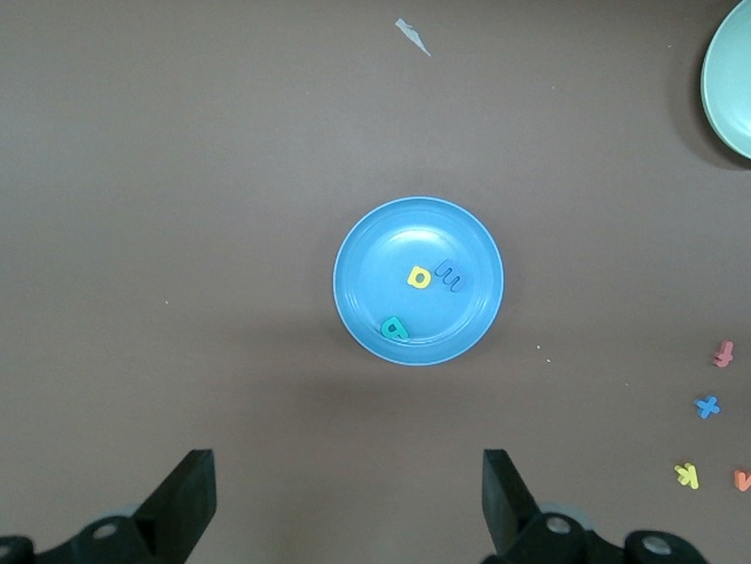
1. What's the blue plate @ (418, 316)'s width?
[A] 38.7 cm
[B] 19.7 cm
B
